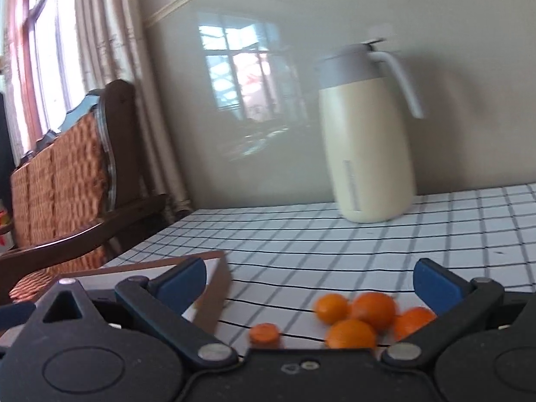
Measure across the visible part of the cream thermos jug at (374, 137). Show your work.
Physical size ≈ 26.7 cm
Edge pixels: (361, 43), (386, 219)
Size in the image = √((386 − 361)² + (219 − 43)²) = 178 px
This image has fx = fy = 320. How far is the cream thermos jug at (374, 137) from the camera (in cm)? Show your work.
Distance = focal length × physical size ÷ size in the image = 320 × 26.7 ÷ 178 = 48.0 cm
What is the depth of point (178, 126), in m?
0.802
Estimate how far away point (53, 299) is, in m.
0.064
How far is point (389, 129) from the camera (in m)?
0.460
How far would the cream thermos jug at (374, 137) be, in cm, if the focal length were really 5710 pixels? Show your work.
Distance = focal length × physical size ÷ size in the image = 5710 × 26.7 ÷ 178 = 856.5 cm
